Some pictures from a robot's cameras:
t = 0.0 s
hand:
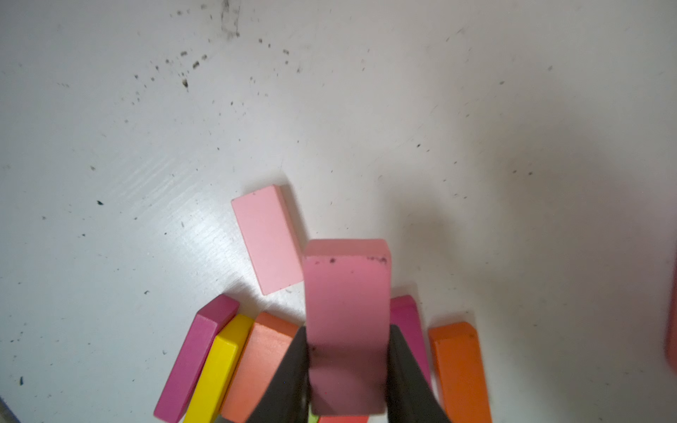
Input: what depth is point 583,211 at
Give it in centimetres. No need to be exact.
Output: About 18 centimetres
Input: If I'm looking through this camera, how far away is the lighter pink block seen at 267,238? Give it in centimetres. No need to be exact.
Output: About 15 centimetres
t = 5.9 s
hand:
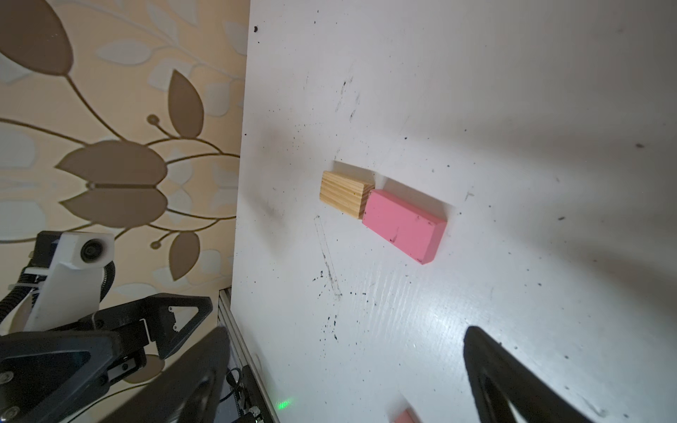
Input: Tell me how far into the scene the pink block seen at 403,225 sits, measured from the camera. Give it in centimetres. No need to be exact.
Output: About 16 centimetres
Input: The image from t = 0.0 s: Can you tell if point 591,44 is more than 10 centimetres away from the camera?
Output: Yes
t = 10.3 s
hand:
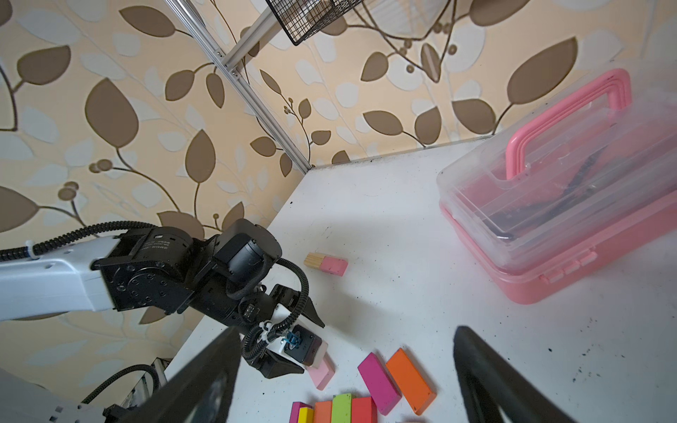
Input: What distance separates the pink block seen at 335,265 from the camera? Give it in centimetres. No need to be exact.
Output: About 50 centimetres
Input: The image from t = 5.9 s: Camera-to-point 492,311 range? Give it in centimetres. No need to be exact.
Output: About 14 centimetres
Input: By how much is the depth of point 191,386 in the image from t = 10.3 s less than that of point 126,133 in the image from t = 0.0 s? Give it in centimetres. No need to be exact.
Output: 9 centimetres
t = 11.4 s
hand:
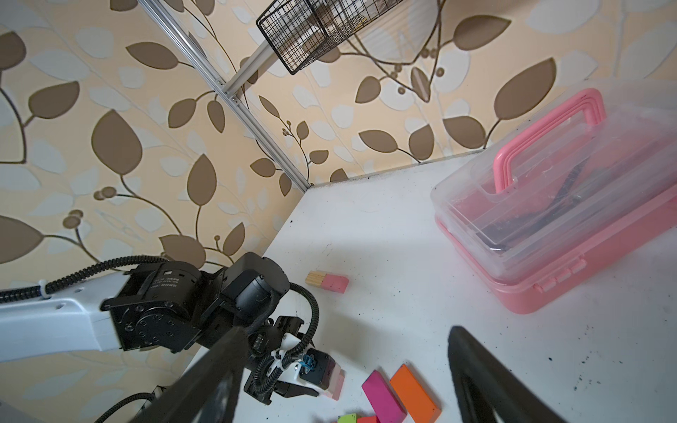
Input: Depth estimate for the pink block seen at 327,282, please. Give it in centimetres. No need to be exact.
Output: About 52 centimetres
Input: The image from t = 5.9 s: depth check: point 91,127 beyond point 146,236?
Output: No
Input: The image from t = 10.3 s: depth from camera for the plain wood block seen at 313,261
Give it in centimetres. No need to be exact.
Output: About 54 centimetres
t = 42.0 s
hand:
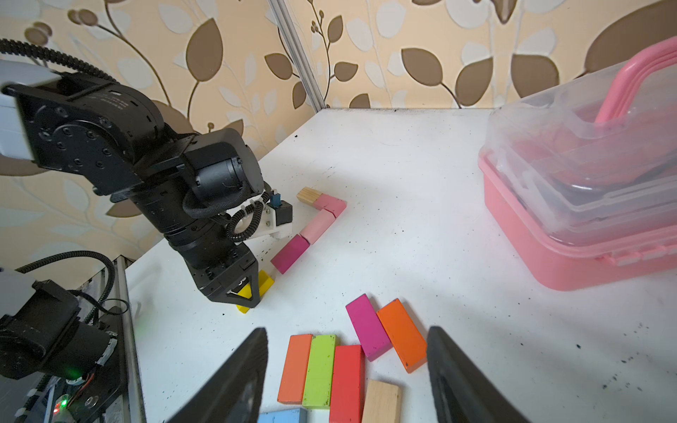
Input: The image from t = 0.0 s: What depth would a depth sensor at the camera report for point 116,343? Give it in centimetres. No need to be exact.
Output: About 16 centimetres
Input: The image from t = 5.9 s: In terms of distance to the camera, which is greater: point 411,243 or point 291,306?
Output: Point 291,306
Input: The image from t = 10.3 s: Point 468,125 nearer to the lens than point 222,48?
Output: Yes
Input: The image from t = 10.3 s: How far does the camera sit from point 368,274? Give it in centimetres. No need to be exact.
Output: About 45 centimetres
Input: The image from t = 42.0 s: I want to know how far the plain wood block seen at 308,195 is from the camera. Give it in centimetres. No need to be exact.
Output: About 48 centimetres
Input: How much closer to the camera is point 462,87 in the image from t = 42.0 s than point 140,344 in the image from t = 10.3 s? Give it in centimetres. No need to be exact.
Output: 13 centimetres
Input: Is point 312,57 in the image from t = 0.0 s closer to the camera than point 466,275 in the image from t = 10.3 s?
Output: Yes
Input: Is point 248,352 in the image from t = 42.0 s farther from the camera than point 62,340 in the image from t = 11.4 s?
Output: No
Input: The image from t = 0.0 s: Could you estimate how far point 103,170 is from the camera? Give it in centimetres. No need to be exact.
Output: About 15 centimetres
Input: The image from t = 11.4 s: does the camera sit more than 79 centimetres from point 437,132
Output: No
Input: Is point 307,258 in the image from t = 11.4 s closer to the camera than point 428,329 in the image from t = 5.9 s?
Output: No
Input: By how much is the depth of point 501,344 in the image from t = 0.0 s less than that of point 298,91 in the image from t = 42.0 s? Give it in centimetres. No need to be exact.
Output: 67 centimetres
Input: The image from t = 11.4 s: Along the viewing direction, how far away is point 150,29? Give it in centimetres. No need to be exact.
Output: About 69 centimetres
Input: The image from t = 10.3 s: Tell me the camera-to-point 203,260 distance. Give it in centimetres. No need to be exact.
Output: About 26 centimetres
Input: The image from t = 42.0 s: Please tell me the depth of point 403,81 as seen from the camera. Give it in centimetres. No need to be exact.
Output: About 60 centimetres
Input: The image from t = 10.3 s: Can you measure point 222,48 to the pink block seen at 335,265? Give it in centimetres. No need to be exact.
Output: About 74 centimetres
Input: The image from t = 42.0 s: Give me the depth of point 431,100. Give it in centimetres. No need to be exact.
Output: About 57 centimetres
